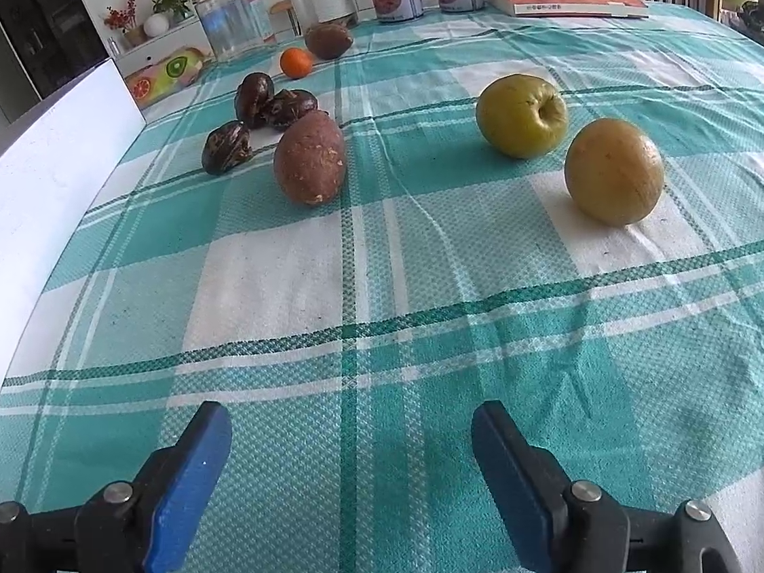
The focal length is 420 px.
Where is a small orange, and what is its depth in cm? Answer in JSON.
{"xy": [295, 62], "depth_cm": 36.4}
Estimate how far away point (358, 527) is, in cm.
11.4
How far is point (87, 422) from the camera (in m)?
0.17
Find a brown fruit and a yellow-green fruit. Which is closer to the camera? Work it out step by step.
Brown fruit: at (310, 155), depth: about 20.4 cm
Yellow-green fruit: at (521, 115), depth: about 18.3 cm
Compare the depths: 18.3 < 20.4
Closer to the camera: yellow-green fruit
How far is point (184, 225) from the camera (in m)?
0.25
